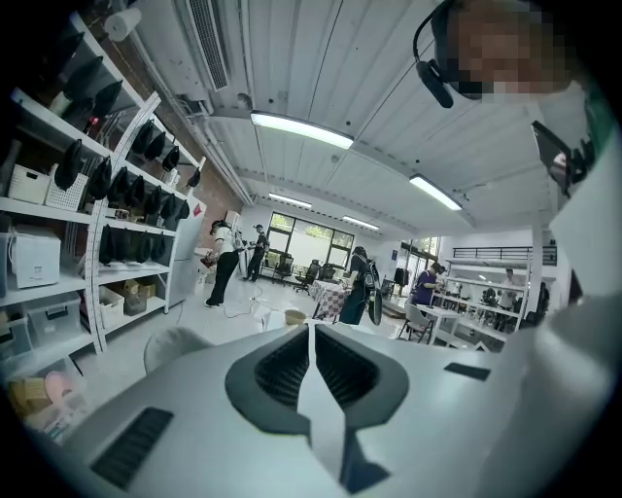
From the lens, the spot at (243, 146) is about 2.52 meters away.
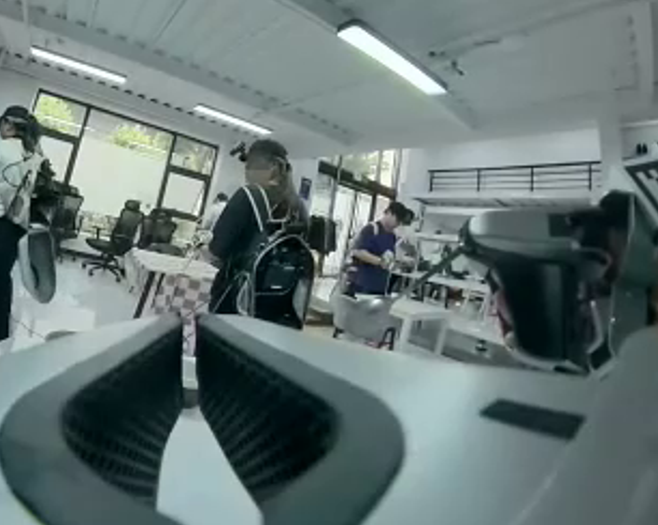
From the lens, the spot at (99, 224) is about 3.93 meters away.
